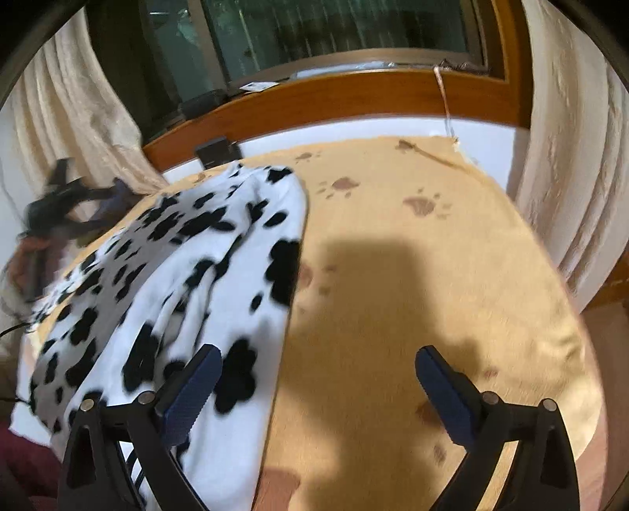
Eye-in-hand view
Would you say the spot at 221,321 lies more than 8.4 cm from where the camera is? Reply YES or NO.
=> YES
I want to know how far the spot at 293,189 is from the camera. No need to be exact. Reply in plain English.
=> Looks like 30 cm.
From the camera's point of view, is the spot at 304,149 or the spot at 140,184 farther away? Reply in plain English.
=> The spot at 140,184 is deeper.
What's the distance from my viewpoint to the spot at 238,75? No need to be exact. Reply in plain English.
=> About 46 cm from the camera.
